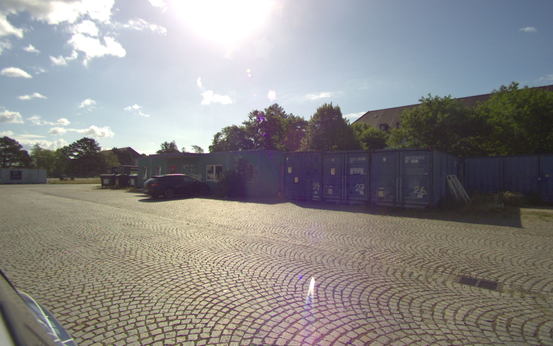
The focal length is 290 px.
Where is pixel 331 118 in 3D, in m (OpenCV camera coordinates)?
(9.35, -8.16, 45.03)

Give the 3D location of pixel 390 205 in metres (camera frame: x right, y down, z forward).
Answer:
(5.17, 1.41, 12.62)

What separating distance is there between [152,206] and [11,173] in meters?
50.9

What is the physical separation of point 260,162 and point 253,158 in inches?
24.2

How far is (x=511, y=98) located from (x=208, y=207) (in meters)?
29.5

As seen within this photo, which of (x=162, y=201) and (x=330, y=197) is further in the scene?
(x=162, y=201)

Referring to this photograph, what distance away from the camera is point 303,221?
962 cm

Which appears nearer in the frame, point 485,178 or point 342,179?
point 342,179

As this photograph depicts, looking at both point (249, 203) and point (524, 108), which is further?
point (524, 108)

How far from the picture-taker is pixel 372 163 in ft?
42.9

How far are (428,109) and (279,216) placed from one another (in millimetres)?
26244

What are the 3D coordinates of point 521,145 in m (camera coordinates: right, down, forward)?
(23.94, -2.52, 27.62)

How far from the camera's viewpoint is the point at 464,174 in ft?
55.0

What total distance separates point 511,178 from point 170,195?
63.0 feet

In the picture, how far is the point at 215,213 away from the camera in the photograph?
38.4 feet

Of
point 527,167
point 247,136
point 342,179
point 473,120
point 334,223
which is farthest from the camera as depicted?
point 247,136

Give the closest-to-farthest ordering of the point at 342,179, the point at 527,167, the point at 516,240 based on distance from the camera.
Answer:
1. the point at 516,240
2. the point at 342,179
3. the point at 527,167

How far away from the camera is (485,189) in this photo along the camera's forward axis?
1616 cm

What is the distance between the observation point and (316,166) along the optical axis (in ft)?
49.6

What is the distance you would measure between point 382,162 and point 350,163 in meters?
1.53

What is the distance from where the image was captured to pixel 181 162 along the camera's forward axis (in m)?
23.4

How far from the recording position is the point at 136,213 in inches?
462

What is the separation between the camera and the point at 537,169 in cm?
1481
